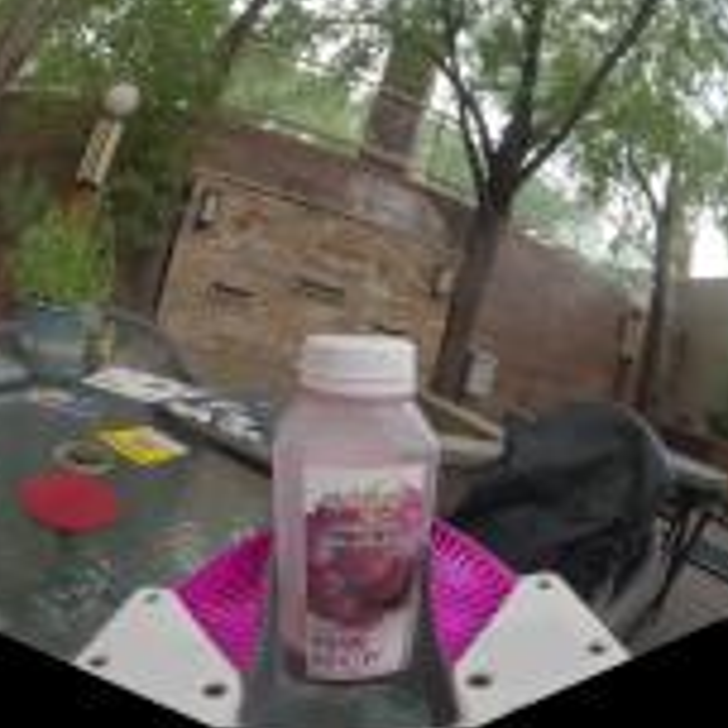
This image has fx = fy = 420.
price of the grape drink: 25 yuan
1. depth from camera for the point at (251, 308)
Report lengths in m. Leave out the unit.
3.29
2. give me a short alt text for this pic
a bottle with grapes on its label in front of a glass table on a patio with trees and a stone wall.
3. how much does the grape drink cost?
25 yuan
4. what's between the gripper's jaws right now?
a plastic bottle with a white cap
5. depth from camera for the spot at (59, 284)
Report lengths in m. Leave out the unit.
0.50
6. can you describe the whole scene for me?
it's an outdoor patio with a glass-topped table that has a red disc, a yellow card and some other small items on it. a bottle of pinkish drink is up close in front of a bright magenta ribbed object, and there's a chair with something dark draped over it on the right. behind that are a stone-faced wall, some trees and a potted plant.
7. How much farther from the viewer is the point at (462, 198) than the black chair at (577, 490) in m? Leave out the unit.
3.48
